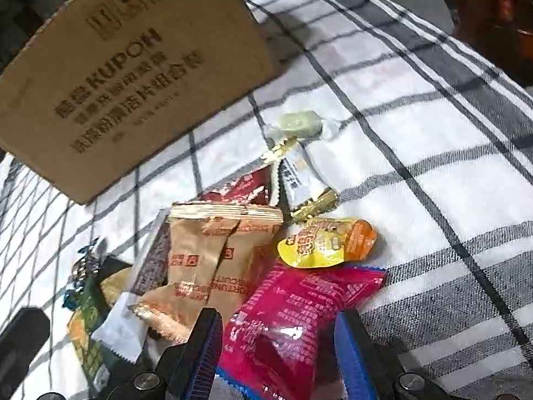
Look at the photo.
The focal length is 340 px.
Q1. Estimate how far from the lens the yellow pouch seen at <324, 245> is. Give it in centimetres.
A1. 15.4 centimetres

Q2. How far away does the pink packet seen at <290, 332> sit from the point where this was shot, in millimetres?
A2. 132 millimetres

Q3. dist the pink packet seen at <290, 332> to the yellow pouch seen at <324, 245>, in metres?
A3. 0.043 metres

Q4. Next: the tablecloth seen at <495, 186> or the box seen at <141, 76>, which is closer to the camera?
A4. The tablecloth

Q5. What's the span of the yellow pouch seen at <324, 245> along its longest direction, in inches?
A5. 1.9 inches

